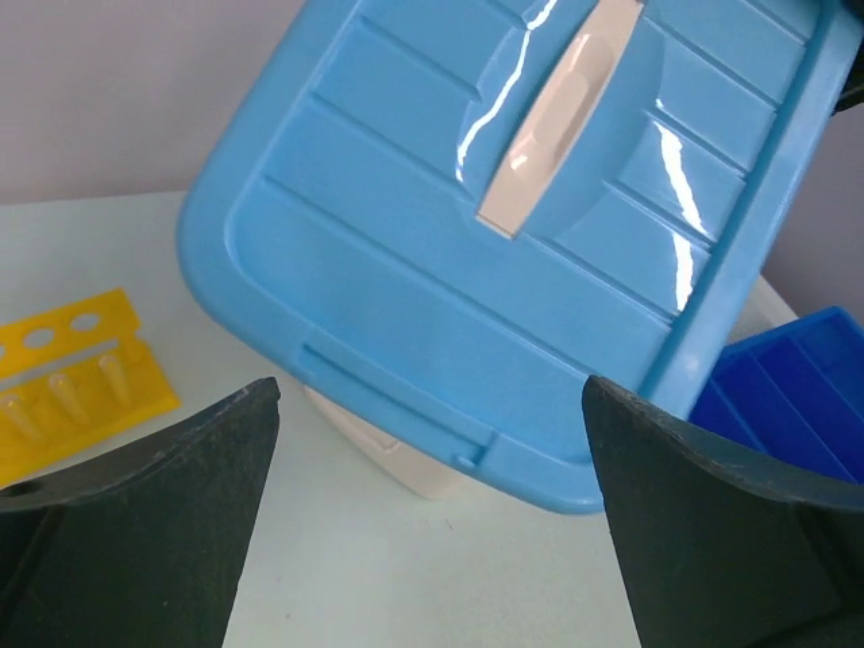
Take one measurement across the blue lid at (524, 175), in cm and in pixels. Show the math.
Real size ≈ 23.8 cm
Edges: (275, 53), (749, 285)
Size in pixels = √((749 − 275)² + (285 − 53)²) = 528 px
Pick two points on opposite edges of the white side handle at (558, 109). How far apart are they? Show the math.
Real size ≈ 2.6 cm
Edges: (537, 97), (585, 125)
Size in pixels = √((585 − 537)² + (125 − 97)²) = 56 px
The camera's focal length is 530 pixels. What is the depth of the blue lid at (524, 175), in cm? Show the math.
Depth = focal length × real size ÷ size in pixels = 530 × 23.8 ÷ 528 = 23.9 cm
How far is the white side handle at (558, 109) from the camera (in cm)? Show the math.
Depth = focal length × real size ÷ size in pixels = 530 × 2.6 ÷ 56 = 24.6 cm
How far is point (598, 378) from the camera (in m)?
0.14
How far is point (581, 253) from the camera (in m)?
0.24
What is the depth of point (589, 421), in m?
0.14
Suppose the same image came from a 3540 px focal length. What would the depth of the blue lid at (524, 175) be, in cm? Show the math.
Depth = focal length × real size ÷ size in pixels = 3540 × 23.8 ÷ 528 = 159.6 cm
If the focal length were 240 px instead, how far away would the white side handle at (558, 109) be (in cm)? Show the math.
Depth = focal length × real size ÷ size in pixels = 240 × 2.6 ÷ 56 = 11.1 cm
